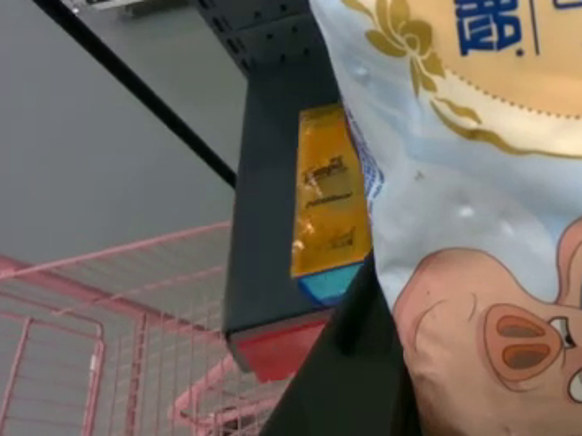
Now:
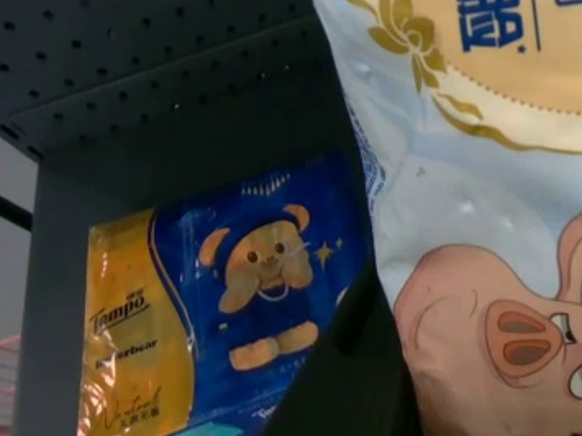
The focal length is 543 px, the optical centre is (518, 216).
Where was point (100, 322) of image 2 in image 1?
[310, 176]
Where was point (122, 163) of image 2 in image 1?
[311, 78]
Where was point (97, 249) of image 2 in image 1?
[306, 127]
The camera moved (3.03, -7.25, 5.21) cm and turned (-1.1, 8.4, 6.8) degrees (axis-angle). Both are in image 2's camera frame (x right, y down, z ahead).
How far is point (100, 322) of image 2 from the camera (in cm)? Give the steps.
Match in image 1: (310, 176)
Lens distortion: small
Without the rotation = (310, 176) rotated by (1.1, -8.4, -6.8) degrees = (208, 194)
Shift in y = 194 - 322 = -128 px
Pixels from centre = 194 - 216 = -22 px
Depth = (focal length * move down - pixels from centre * move ahead) / shift = (543 * (-7.25) - (-22) * 5.21) / (-128) = (-3936.75 - (-114.62)) / (-128) = -3822.13 / (-128) = 29.9 cm
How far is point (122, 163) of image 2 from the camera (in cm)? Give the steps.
Match in image 1: (311, 78)
Lens distortion: small
Without the rotation = (311, 78) rotated by (1.1, -8.4, -6.8) degrees = (195, 89)
Shift in y = 89 - 163 = -74 px
Pixels from centre = 89 - 216 = -127 px
Depth = (focal length * move down - pixels from centre * move ahead) / shift = (543 * (-7.25) - (-127) * 5.21) / (-74) = (-3936.75 - (-661.67)) / (-74) = -3275.08 / (-74) = 44.3 cm
